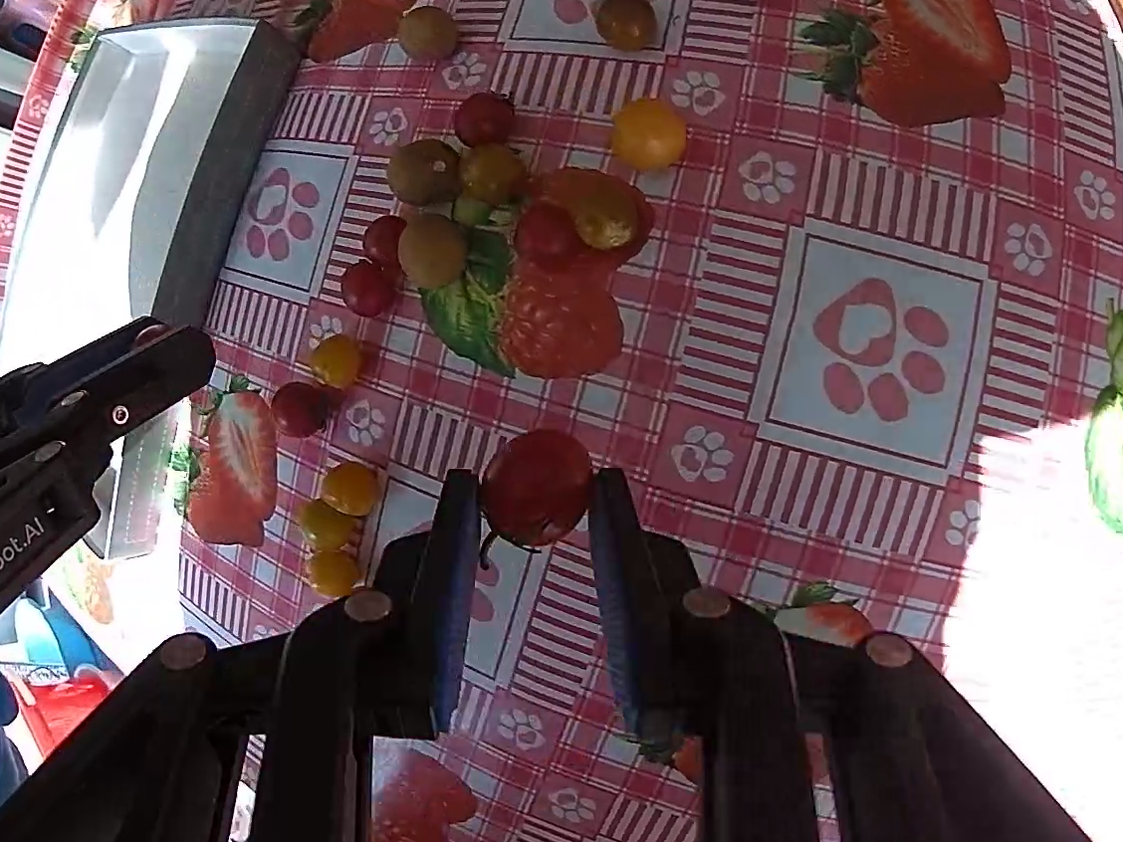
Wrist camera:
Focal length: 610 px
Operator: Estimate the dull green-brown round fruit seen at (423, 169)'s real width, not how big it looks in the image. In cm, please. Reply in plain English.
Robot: Roughly 2.7 centimetres.
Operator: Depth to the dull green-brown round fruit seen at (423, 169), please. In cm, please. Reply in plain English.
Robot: It's 21.2 centimetres away.
